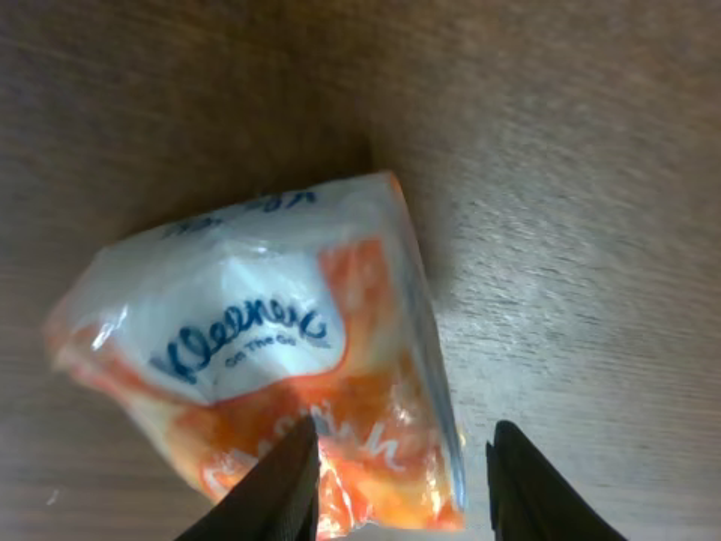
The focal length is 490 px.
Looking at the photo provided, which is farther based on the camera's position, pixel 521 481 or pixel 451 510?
pixel 451 510

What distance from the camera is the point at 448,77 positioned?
7.7cm

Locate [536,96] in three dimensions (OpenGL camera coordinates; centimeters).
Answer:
(3.0, 2.9, -8.0)

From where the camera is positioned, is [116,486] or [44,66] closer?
[44,66]

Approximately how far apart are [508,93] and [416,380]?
0.165ft

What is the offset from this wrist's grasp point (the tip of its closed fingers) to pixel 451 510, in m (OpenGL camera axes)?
(0.011, -0.014, -0.002)

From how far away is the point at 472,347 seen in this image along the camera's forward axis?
0.110 meters

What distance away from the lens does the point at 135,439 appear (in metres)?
0.117

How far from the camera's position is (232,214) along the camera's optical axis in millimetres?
77

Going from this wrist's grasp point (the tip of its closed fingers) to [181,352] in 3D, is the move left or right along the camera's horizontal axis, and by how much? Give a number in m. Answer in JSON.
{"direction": "left", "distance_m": 0.033}

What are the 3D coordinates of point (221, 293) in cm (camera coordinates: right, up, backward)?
(-2.0, -0.3, -7.1)

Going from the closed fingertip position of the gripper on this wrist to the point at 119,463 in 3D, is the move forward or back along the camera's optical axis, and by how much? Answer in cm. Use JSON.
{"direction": "forward", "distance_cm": 2.6}

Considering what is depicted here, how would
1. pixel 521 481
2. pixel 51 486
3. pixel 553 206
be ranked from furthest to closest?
1. pixel 51 486
2. pixel 553 206
3. pixel 521 481

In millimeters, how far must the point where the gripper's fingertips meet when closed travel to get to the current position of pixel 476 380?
31

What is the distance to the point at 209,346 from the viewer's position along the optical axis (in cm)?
7.4

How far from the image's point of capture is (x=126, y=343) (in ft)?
0.238

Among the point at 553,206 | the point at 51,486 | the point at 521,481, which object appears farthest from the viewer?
the point at 51,486

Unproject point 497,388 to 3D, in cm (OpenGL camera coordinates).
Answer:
(3.4, -2.9, -11.9)

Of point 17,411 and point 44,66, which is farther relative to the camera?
point 17,411

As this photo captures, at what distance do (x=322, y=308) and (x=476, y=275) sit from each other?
40 mm

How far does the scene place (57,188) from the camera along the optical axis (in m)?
0.083

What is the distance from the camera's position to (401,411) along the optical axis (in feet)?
0.276

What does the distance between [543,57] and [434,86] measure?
0.018m

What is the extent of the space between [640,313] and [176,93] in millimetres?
106

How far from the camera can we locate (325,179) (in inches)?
3.34

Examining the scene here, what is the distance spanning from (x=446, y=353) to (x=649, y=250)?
0.049m
